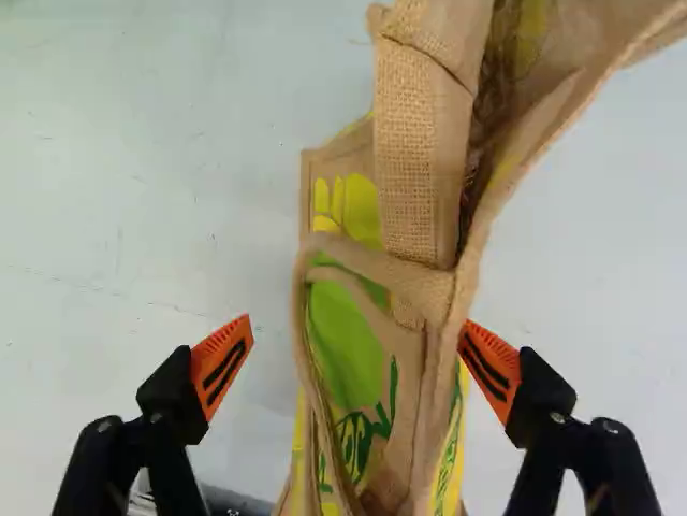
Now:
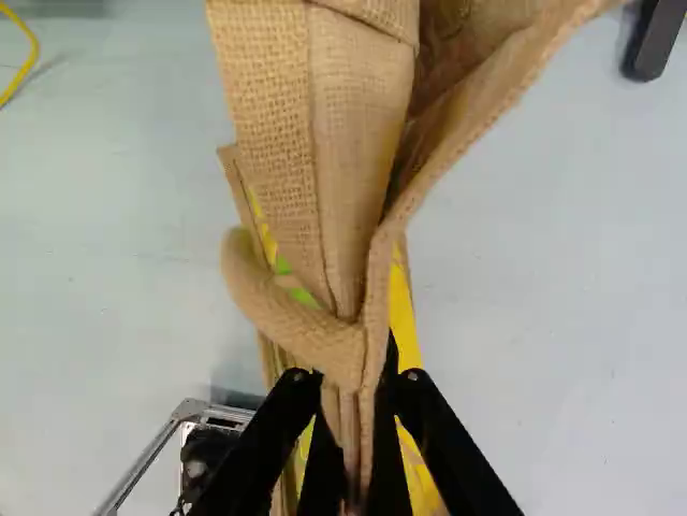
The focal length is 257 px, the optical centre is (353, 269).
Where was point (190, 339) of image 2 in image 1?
[116, 399]
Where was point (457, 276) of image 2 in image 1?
hidden
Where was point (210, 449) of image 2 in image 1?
out of view
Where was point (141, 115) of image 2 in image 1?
[77, 88]
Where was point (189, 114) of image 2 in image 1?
[142, 92]
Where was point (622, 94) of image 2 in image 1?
out of view
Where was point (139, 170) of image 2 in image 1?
[66, 163]
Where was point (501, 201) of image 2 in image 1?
[569, 261]
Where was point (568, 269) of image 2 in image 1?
[641, 358]
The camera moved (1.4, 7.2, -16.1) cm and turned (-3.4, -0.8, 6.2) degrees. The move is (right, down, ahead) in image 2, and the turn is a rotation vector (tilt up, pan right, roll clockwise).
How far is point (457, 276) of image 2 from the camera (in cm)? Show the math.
In image 1: hidden, so can't triangulate
Estimated depth ≈ 57.9 cm
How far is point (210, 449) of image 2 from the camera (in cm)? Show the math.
In image 1: out of view, so can't triangulate
Estimated depth ≈ 53.3 cm
